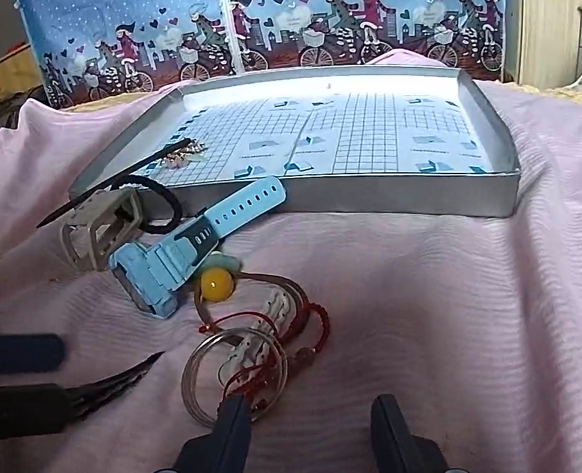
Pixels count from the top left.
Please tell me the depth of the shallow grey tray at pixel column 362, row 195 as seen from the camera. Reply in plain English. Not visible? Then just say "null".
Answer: The depth is 242 mm.
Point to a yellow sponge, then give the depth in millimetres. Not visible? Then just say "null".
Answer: null
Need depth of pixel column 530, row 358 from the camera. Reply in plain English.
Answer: Around 136 mm.
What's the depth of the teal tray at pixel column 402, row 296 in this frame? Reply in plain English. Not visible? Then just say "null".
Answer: null
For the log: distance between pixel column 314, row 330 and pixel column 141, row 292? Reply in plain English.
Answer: 87 mm
